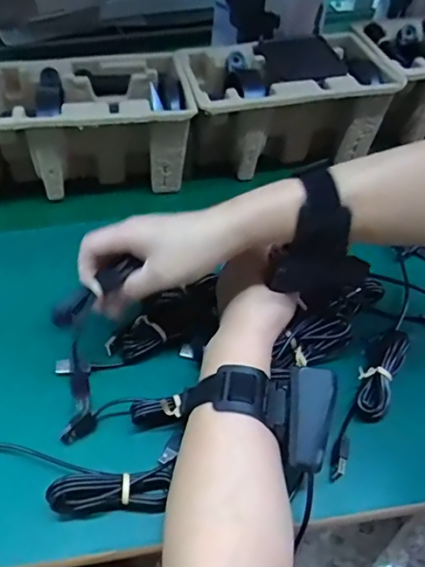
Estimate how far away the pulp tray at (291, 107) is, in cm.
61.9
